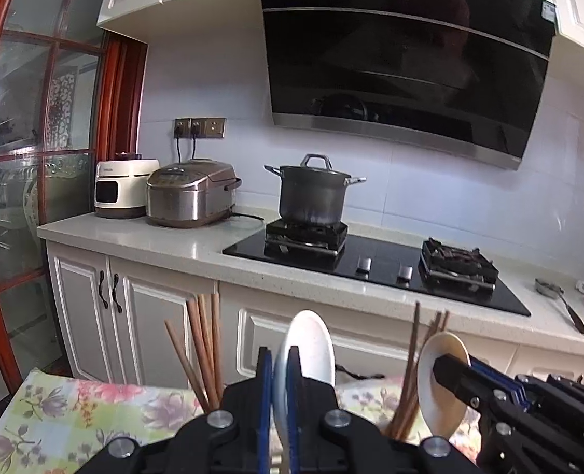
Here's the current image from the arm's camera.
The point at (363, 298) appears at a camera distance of 63.6 centimeters.
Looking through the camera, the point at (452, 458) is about 5.5 centimeters away.
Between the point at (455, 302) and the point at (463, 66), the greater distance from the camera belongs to the point at (463, 66).
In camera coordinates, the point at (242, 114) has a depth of 124.3 centimeters.
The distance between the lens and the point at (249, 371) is 78.7 centimeters.
